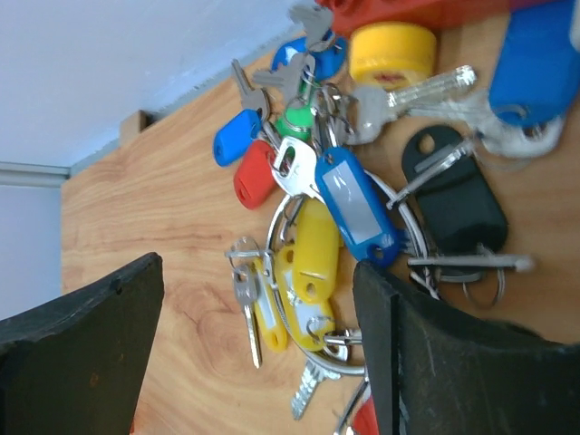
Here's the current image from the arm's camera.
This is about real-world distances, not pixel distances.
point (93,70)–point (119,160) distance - 0.134 metres.
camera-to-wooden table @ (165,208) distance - 0.291 metres.
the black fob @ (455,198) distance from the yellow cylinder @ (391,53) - 0.049 metres.
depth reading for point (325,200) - 0.152 metres.
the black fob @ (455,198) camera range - 0.123 metres.
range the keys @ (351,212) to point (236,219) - 0.092 metres.
